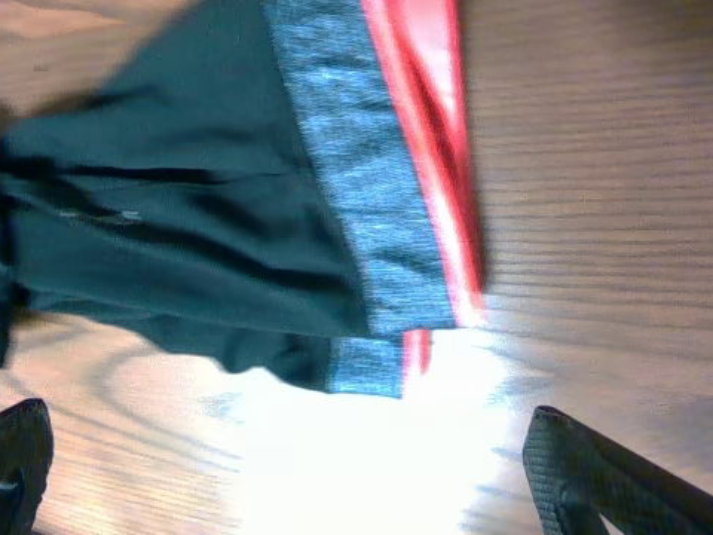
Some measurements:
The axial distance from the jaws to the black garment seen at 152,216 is 6.4 in.
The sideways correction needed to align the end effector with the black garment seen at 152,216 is 2.8 in to the left.
